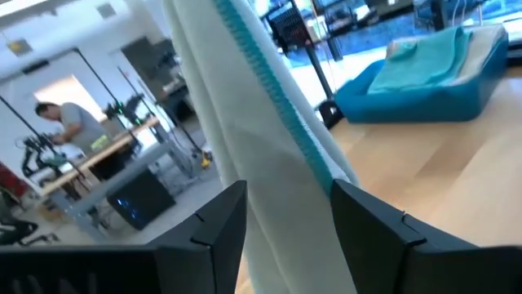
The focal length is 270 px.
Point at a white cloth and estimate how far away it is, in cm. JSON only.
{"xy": [285, 203], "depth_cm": 11.5}
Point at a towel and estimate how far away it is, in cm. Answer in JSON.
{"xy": [287, 220], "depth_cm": 11.6}
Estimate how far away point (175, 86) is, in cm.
316.5
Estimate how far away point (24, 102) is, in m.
2.865
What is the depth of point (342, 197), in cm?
9.0
